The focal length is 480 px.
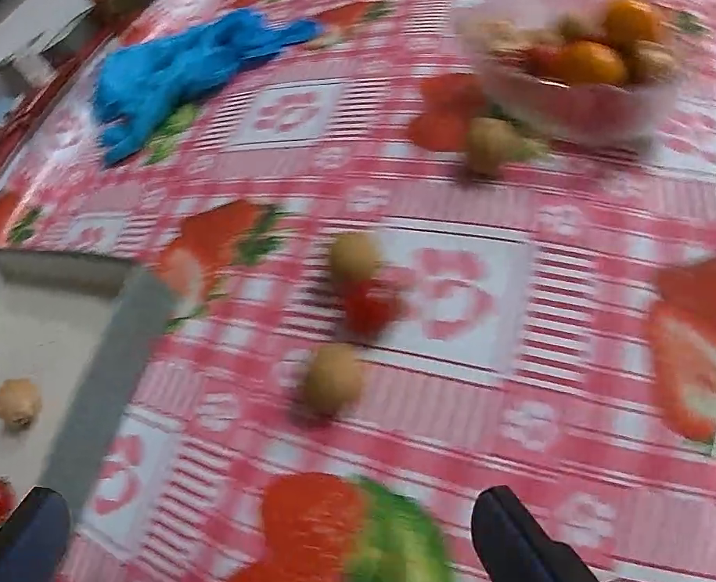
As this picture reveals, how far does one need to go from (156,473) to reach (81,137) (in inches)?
13.93

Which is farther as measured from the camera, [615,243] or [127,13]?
[127,13]

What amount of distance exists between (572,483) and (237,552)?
0.425 feet

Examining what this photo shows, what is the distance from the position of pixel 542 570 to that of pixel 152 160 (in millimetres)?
356

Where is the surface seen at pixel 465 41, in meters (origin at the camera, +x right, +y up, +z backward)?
(0.058, 0.124, -0.213)

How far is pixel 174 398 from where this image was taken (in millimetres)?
213

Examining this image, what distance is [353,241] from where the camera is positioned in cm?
20.1

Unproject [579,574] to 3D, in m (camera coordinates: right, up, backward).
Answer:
(0.044, -0.050, -0.072)

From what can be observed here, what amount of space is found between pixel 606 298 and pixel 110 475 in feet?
0.784

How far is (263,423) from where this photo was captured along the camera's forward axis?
0.631ft

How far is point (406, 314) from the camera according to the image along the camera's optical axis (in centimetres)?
20.1

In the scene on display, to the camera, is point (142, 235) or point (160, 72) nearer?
point (142, 235)

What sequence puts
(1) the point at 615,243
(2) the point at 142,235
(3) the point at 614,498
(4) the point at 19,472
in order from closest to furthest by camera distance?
(3) the point at 614,498
(1) the point at 615,243
(4) the point at 19,472
(2) the point at 142,235

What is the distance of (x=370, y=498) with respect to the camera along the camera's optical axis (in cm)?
16.4

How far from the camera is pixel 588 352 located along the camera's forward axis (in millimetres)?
169

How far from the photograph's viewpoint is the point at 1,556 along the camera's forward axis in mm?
60

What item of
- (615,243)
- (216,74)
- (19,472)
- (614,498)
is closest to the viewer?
(614,498)

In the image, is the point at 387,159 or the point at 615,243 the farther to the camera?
the point at 387,159

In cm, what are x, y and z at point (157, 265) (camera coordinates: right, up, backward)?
(-11.7, 1.7, -26.7)

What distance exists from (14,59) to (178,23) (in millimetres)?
1455

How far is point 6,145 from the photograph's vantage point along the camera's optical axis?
128.7cm

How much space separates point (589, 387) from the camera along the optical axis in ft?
0.533

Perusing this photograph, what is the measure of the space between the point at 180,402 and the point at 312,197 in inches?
4.97
